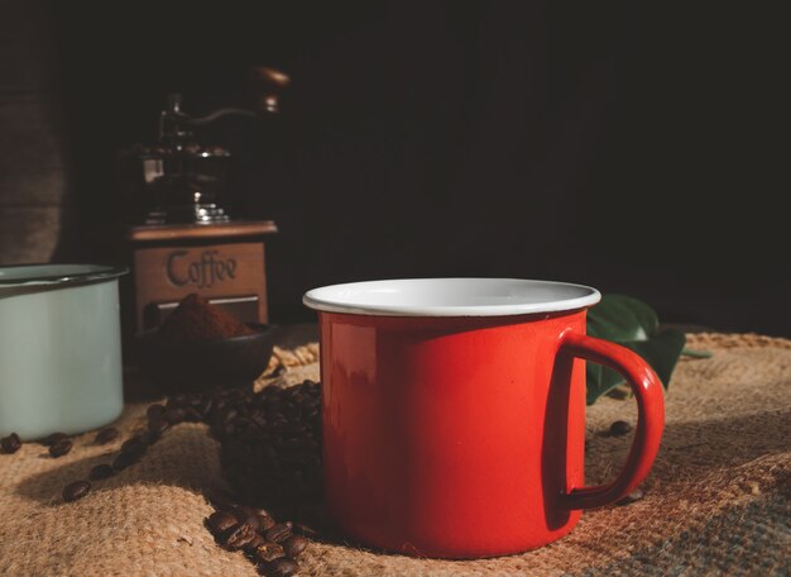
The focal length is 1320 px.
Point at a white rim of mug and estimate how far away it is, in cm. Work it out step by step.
Pixel: (446, 310)
Edge pixels: (302, 300), (600, 297)
Size in pixels = √((600 − 302)² + (300 − 297)²) = 298 px
True size ≈ 9.8 cm
Distance from the camera = focal length × true size ÷ size in pixels = 1320 × 9.8 ÷ 298 = 43.4 cm
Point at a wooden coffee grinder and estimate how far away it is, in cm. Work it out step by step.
Pixel: (193, 218)
Edge pixels: (156, 327), (257, 68)
Size in pixels = √((257 − 156)² + (327 − 68)²) = 278 px
True size ≈ 16.5 cm
Distance from the camera = focal length × true size ÷ size in pixels = 1320 × 16.5 ÷ 278 = 78.3 cm
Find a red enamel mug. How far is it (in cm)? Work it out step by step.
Pixel: (465, 413)
Edge pixels: (324, 397), (660, 430)
Size in pixels = √((660 − 324)² + (430 − 397)²) = 338 px
True size ≈ 11.1 cm
Distance from the camera = focal length × true size ÷ size in pixels = 1320 × 11.1 ÷ 338 = 43.3 cm
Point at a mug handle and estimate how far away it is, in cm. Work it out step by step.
Pixel: (645, 416)
Edge pixels: (618, 344), (623, 496)
Size in pixels = √((623 − 618)² + (496 − 344)²) = 152 px
True size ≈ 4.9 cm
Distance from the camera = focal length × true size ÷ size in pixels = 1320 × 4.9 ÷ 152 = 42.6 cm
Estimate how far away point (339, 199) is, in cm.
98.8
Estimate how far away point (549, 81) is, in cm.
95.3
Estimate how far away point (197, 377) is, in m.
0.661
